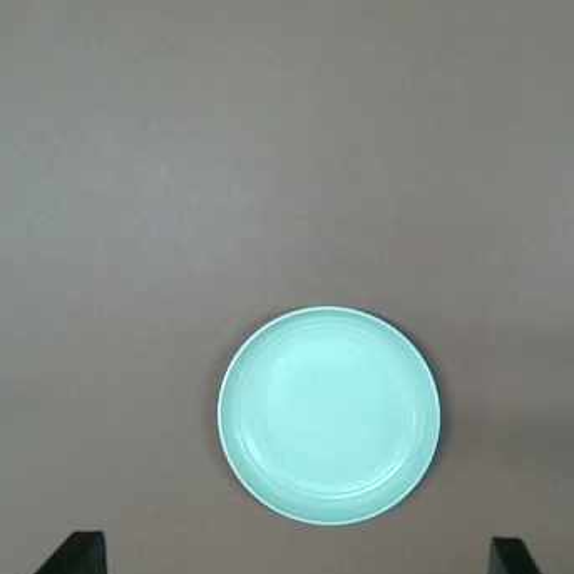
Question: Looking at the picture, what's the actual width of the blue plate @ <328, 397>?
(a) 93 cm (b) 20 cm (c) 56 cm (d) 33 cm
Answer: (b) 20 cm

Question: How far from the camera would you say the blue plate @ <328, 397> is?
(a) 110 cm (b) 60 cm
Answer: (b) 60 cm

